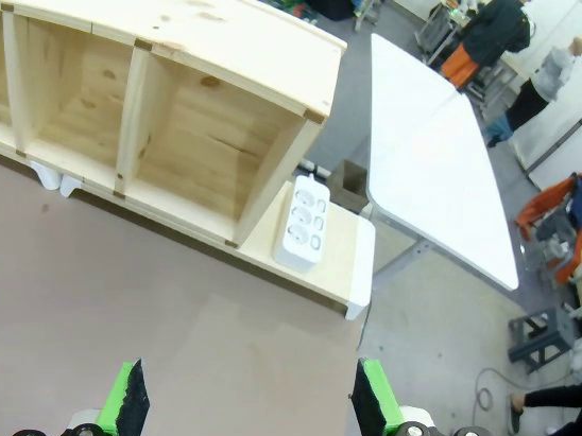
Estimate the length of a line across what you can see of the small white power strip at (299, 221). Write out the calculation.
Actual size ≈ 7.4 cm
Edges: (283, 217), (325, 228)
Size in the image = √((325 - 283)² + (228 - 217)²) = 43 px
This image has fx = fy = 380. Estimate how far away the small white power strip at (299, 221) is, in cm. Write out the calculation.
Distance from the camera = focal length × actual size / size in the image = 380 × 7.4 / 43 = 65.4 cm
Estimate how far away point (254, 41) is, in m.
0.391
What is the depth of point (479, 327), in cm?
215.8
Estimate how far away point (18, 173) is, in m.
0.584
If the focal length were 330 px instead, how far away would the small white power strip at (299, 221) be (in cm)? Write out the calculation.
Distance from the camera = focal length × actual size / size in the image = 330 × 7.4 / 43 = 56.8 cm
